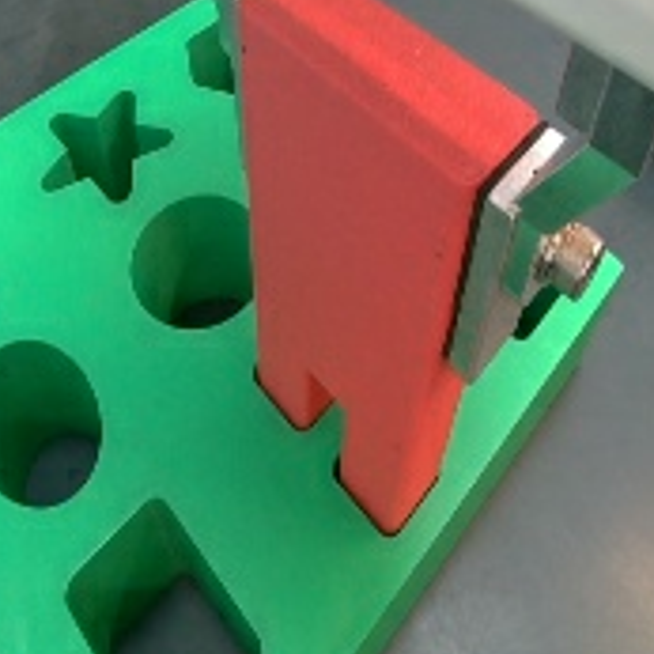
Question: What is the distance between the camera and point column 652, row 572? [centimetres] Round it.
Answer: 23

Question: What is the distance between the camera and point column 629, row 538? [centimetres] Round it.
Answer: 23

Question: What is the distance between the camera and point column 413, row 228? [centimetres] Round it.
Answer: 12

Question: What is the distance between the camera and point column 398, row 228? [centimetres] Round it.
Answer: 12

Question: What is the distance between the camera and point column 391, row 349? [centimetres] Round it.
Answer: 14

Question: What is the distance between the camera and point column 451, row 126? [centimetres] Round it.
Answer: 11

